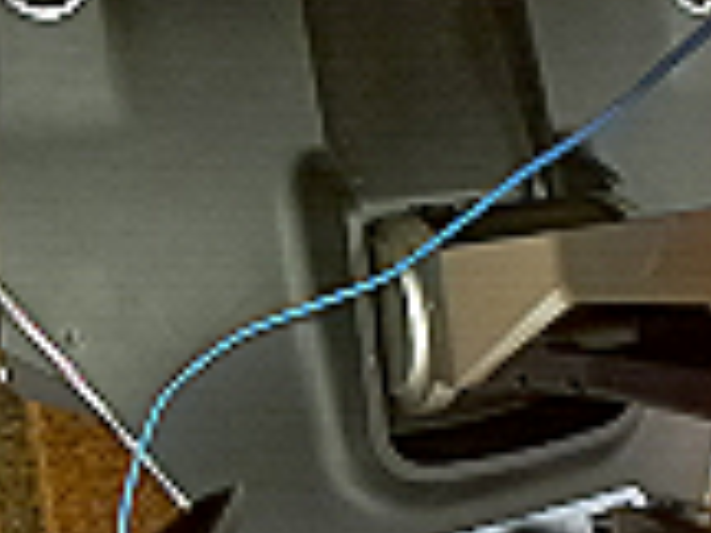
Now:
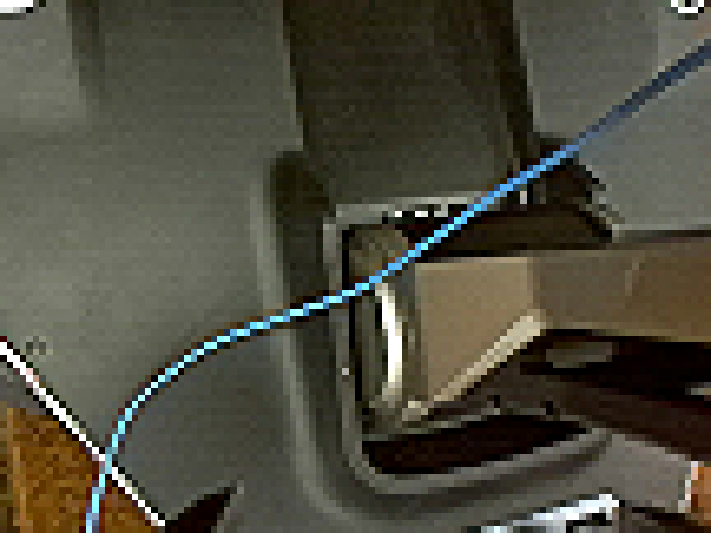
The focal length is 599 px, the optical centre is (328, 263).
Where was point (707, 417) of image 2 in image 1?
out of view
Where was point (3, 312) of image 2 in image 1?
[41, 305]
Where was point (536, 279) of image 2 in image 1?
[561, 255]
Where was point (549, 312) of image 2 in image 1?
[575, 287]
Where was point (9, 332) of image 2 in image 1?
[48, 325]
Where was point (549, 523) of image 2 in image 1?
[577, 514]
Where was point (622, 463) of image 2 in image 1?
[649, 452]
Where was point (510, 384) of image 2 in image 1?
[535, 364]
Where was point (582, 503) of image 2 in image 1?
[608, 495]
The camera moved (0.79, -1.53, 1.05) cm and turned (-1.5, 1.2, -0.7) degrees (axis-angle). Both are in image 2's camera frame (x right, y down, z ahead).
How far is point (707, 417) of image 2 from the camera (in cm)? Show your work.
In image 1: out of view, so can't triangulate
Estimated depth ≈ 18.6 cm
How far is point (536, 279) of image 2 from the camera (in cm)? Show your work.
In image 1: (561, 255)
Lens distortion: small
With the camera's turn undone = (561, 255) rotated by (1.5, -1.2, 0.7) degrees = (547, 242)
Shift in y = 242 - 279 = -37 px
Pixels from centre = 242 - 263 = -21 px
Depth = (focal length × move down - pixels from centre × move ahead) / shift = (599 × (-1.53) - (-21) × 1.05) / (-37) = (-916.47 - (-22.05)) / (-37) = -894.42 / (-37) = 24.2 cm
